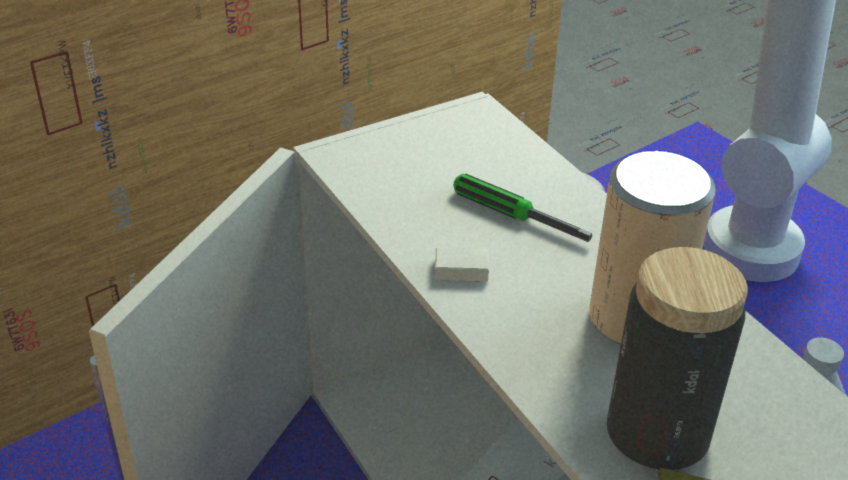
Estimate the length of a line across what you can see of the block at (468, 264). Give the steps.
Real size ≈ 3.8 cm
Endpoints: (435, 263), (488, 265)
Size in pixels = √((488 - 435)² + (265 - 263)²) = 53 px
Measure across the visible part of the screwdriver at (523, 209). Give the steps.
Real size ≈ 12.0 cm
Endpoints: (454, 180), (590, 237)
Size in pixels = √((590 - 454)² + (237 - 180)²) = 147 px
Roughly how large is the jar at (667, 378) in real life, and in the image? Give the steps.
Real size ≈ 13.6 cm
Endpoints: (644, 465), (703, 250)
Size in pixels = √((703 - 644)² + (465 - 250)²) = 223 px
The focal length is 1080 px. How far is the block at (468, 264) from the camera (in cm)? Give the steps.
Depth = focal length × real size / size in pixels = 1080 × 3.8 / 53 = 77.4 cm
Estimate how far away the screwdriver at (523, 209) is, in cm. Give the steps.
Depth = focal length × real size / size in pixels = 1080 × 12.0 / 147 = 88.2 cm
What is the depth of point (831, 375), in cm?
90.8
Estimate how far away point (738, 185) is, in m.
1.206
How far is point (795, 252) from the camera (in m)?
1.246
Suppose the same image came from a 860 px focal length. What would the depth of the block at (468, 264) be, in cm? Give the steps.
Depth = focal length × real size / size in pixels = 860 × 3.8 / 53 = 61.7 cm
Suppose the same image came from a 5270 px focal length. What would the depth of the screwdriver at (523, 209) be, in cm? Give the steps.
Depth = focal length × real size / size in pixels = 5270 × 12.0 / 147 = 430.2 cm
